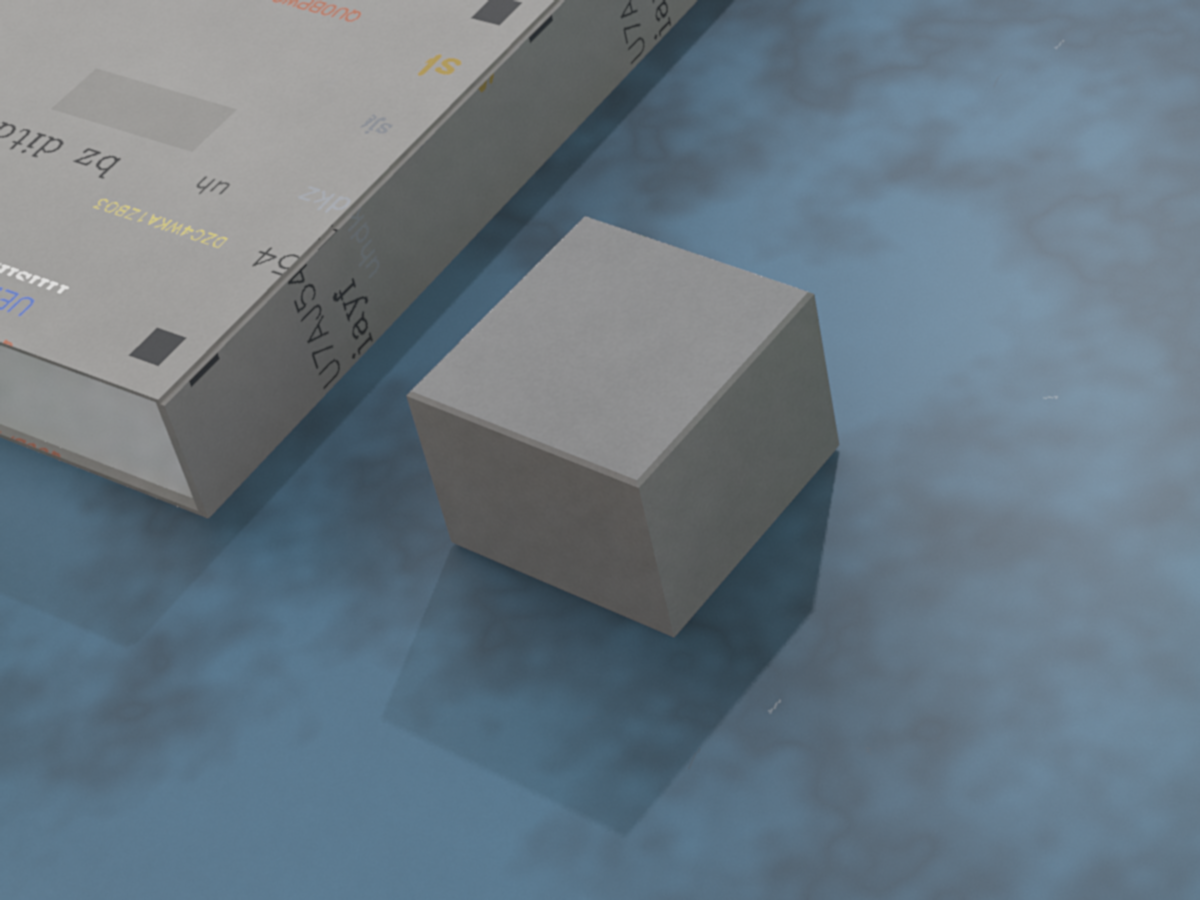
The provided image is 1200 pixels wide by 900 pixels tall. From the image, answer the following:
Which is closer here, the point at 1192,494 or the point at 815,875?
the point at 815,875

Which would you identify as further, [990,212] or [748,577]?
[990,212]

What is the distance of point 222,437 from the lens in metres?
0.48

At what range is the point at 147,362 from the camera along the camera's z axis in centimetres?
46.9

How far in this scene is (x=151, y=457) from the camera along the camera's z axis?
481 mm

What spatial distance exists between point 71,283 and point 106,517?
0.04 m

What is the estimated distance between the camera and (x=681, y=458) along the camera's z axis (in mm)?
425

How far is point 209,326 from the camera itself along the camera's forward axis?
0.47 metres

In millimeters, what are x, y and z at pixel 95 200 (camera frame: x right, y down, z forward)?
(-90, -44, 504)

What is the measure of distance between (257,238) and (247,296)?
0.01 metres

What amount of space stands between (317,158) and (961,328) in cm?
11.7

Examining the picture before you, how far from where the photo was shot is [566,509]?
434mm

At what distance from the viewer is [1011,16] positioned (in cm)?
54.1

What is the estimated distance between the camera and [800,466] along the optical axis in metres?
0.46

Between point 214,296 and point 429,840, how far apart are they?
10.9 cm

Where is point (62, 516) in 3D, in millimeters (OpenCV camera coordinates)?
(-92, 11, 487)

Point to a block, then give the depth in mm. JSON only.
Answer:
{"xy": [628, 421], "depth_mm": 427}
